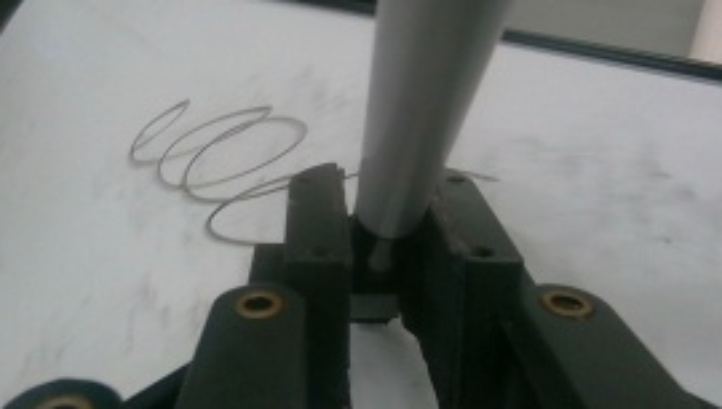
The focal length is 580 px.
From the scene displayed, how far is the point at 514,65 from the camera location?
130mm

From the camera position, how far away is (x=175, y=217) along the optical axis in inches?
6.24

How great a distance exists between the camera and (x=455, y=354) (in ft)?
0.253

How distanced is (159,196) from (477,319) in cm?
11.6

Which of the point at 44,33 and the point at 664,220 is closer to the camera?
the point at 664,220

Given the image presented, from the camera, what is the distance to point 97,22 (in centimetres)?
21.0

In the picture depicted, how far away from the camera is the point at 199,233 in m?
0.153

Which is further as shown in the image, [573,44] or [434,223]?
[573,44]

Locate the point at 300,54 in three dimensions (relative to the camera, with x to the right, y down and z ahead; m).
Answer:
(-0.017, -0.041, 0.158)

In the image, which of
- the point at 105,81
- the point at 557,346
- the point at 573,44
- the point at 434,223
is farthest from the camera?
the point at 105,81

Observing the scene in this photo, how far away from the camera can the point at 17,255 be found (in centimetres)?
18.5

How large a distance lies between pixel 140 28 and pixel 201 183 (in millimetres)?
75

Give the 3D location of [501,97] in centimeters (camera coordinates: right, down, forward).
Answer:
(3.1, -2.4, 12.9)

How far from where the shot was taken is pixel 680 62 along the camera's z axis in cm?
11.5

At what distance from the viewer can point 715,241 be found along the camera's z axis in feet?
0.335

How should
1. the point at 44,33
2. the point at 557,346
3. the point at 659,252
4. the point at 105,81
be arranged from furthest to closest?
1. the point at 44,33
2. the point at 105,81
3. the point at 659,252
4. the point at 557,346

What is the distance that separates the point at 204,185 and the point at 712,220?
0.117m

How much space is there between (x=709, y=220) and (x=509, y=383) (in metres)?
0.053

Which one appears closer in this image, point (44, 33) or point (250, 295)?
point (250, 295)

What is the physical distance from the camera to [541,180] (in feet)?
0.389

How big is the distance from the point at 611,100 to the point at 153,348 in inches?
4.77

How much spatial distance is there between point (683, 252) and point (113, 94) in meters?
0.170

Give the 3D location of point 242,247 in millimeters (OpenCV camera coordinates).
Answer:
(-30, 11, 145)
